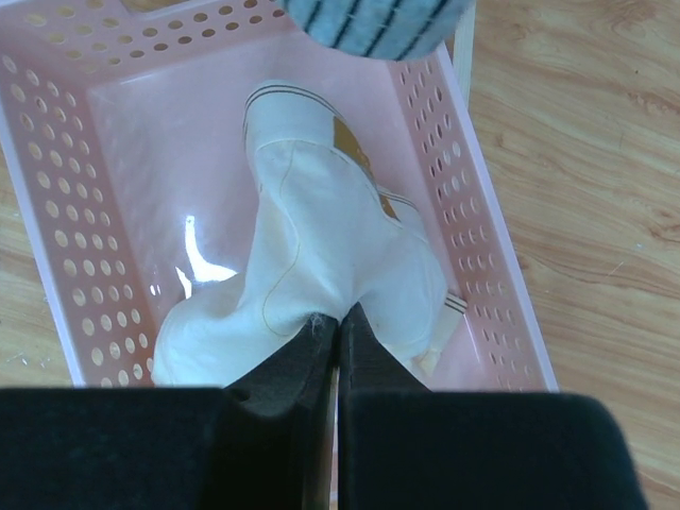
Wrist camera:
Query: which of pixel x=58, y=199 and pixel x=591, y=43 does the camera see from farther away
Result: Pixel x=591, y=43.
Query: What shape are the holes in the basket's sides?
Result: The holes are small ovals.
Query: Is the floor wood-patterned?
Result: Yes, it has a wood-grain look.
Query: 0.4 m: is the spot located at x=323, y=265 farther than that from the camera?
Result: No.
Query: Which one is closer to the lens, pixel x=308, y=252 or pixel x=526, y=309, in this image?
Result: Pixel x=308, y=252.
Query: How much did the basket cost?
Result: The photo can't show what the basket cost.
